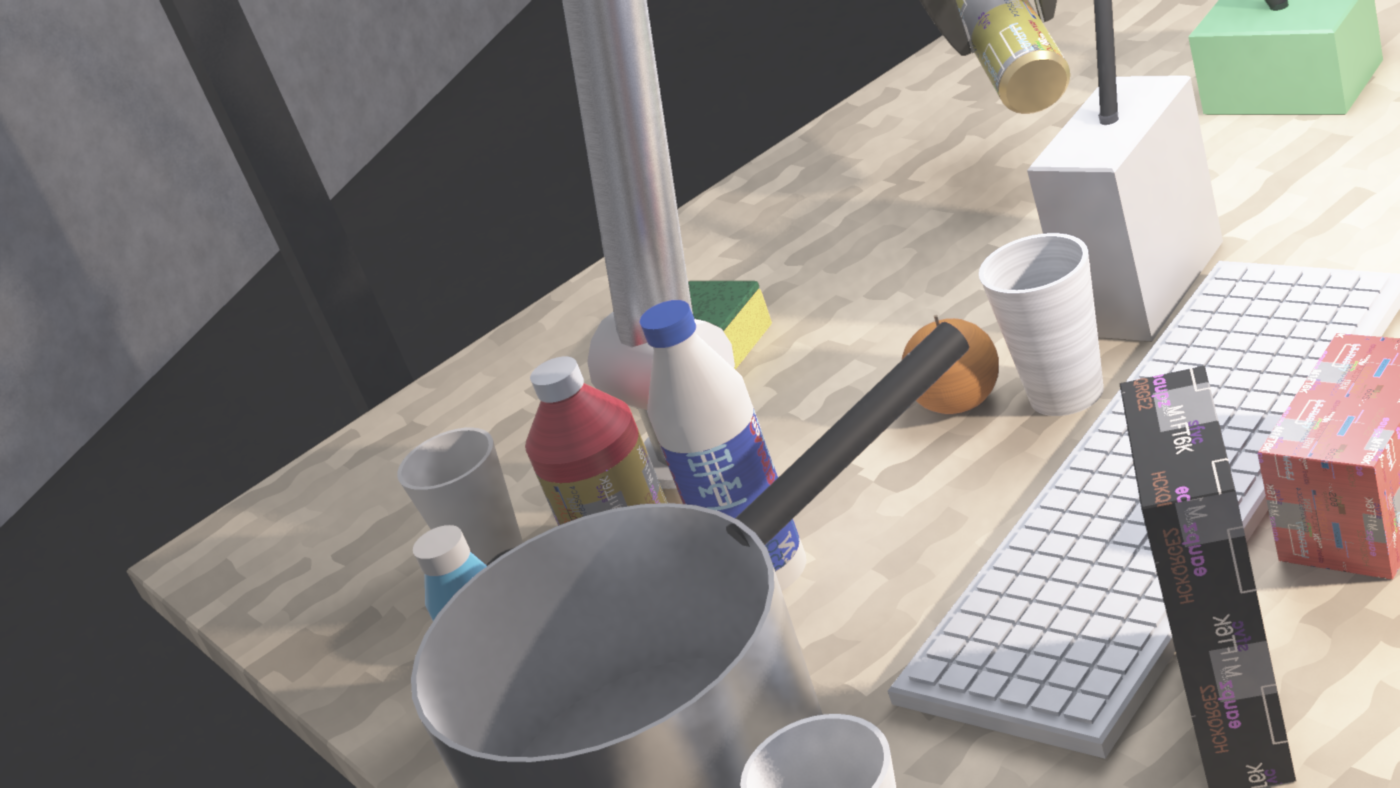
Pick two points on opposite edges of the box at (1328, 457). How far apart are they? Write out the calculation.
True span ≈ 12.6 cm
Opposite edges: (1328, 345), (1328, 568)
Span in pixels = 568 - 345 = 223 px
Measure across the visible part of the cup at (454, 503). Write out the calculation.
True span ≈ 5.8 cm
Opposite edges: (425, 521), (502, 475)
Span in pixels = √((502 - 425)² + (521 - 475)²) = 90 px
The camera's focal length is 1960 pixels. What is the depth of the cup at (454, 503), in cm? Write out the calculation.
Distance = focal length · true span / span in pixels = 1960 · 5.8 / 90 = 126.3 cm
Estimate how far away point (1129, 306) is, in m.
1.277
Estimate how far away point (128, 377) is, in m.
3.932
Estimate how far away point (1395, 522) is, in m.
1.026
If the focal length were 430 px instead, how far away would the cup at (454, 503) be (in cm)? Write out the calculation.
Distance = focal length · true span / span in pixels = 430 · 5.8 / 90 = 27.7 cm
